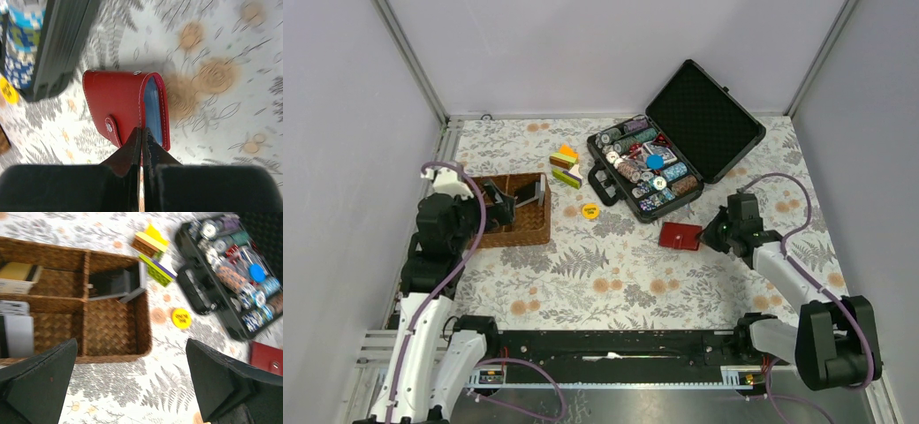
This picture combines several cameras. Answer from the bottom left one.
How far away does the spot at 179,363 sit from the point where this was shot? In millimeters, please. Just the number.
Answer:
418
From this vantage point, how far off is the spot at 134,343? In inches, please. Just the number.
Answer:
15.3
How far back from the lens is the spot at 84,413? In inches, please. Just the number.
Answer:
12.7
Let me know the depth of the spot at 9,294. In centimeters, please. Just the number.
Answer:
26.8
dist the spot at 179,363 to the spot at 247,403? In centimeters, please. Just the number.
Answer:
35.5
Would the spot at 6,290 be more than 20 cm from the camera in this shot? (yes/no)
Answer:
yes
